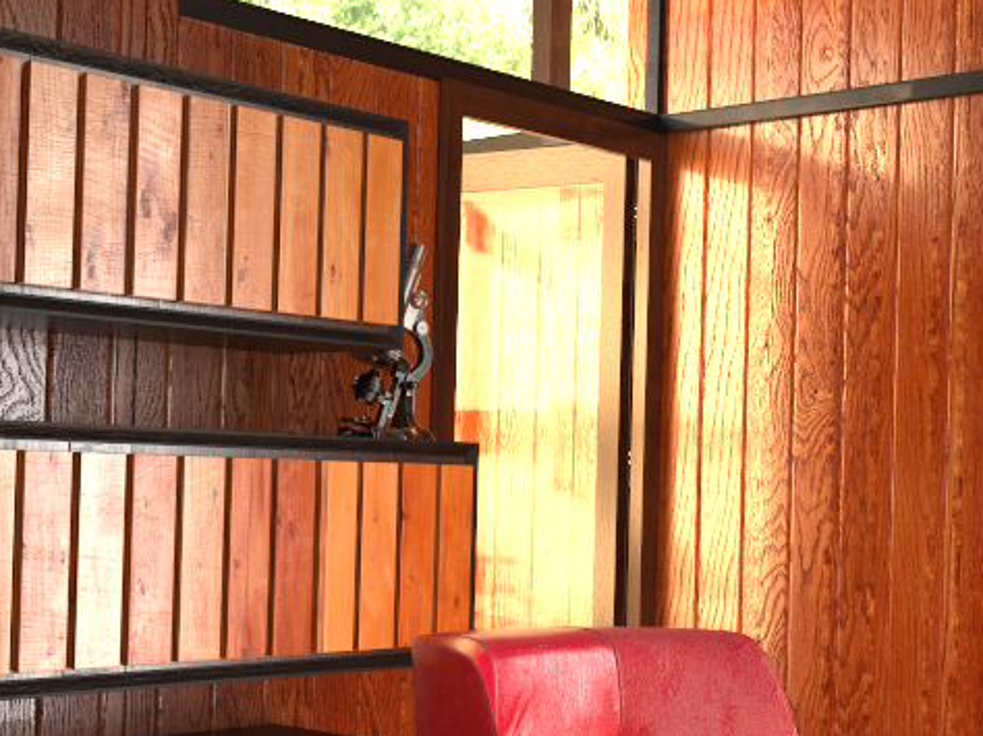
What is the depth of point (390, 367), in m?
3.169
